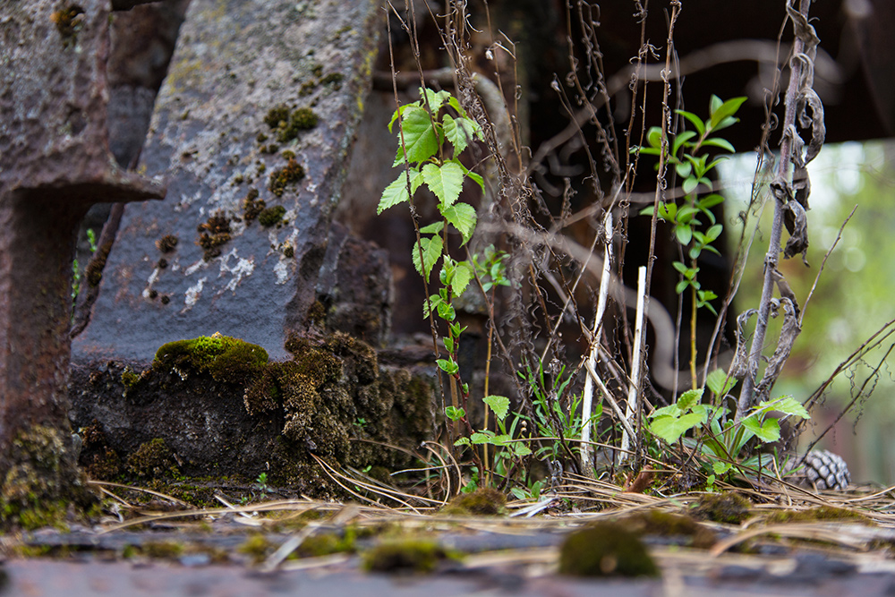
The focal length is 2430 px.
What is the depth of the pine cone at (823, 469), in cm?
174.7
